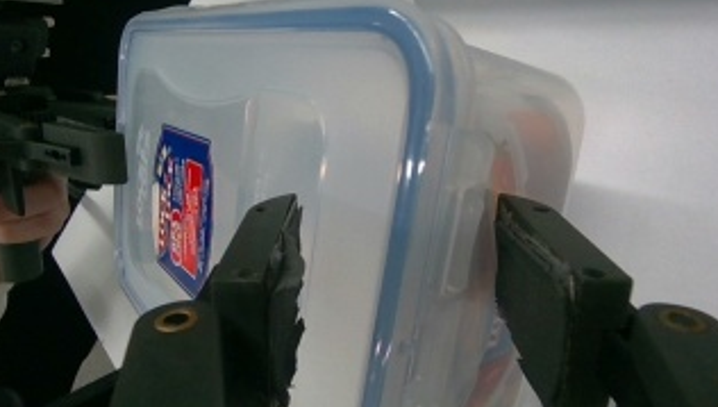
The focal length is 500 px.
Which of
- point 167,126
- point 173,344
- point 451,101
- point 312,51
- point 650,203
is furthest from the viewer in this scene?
point 167,126

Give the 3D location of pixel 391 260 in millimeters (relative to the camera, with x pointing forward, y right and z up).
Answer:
(84, 6, -10)

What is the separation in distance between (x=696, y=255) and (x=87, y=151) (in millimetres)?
238

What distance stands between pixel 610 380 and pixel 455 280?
0.028m

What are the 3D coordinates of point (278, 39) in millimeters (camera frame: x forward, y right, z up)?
(124, -20, 41)

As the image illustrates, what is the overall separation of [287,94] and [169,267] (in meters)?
0.111

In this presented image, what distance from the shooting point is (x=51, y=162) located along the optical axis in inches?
9.00

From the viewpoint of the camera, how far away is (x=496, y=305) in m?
0.097

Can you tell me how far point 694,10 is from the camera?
0.165 metres

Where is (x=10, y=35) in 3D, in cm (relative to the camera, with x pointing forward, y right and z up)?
(24.7, -17.6, 8.5)

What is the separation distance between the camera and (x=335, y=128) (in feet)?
0.331

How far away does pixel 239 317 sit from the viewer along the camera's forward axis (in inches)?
2.74

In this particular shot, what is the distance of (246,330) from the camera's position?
0.231 ft

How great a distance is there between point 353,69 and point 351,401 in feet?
0.204

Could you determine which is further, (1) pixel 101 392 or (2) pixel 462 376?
(2) pixel 462 376

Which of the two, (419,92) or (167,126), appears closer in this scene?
(419,92)

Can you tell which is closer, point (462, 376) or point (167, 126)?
point (462, 376)

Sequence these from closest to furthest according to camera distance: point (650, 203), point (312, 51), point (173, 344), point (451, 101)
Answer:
point (173, 344) < point (451, 101) < point (312, 51) < point (650, 203)

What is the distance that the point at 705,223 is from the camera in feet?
0.460

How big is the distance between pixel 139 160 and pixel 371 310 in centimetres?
17.4

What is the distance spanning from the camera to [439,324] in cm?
8.7

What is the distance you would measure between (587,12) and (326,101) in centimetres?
14.0

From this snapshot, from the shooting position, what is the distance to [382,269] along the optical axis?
8.7 centimetres
